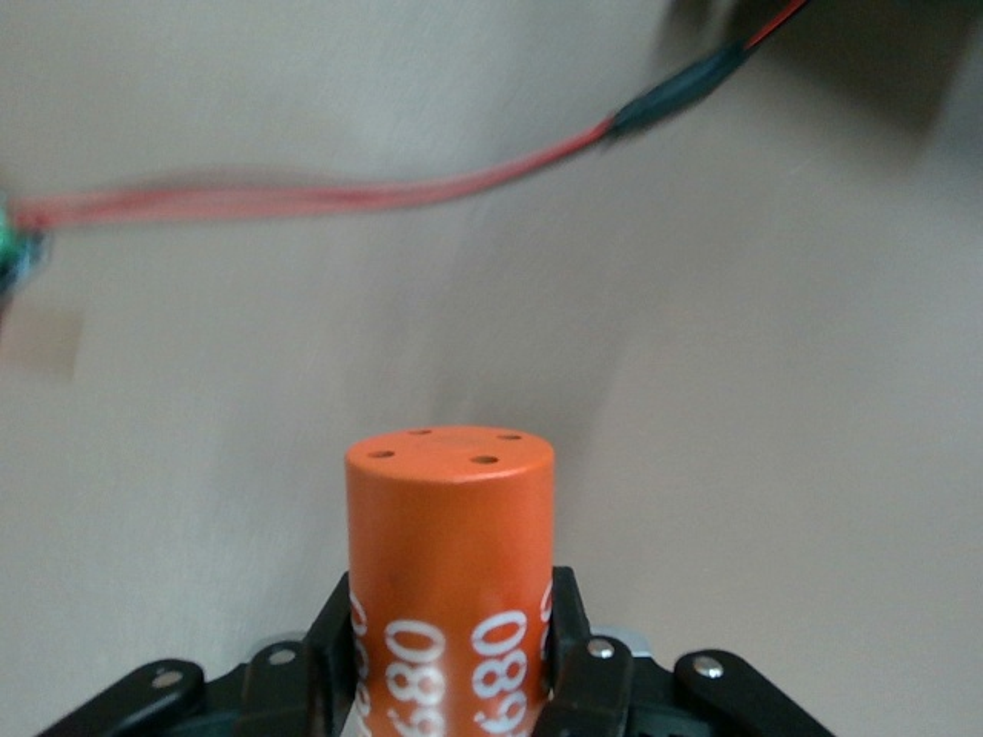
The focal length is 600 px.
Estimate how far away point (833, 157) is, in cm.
22.6
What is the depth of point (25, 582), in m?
0.203
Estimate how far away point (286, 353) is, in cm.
20.6
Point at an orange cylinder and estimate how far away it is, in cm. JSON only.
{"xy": [449, 502], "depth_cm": 10.5}
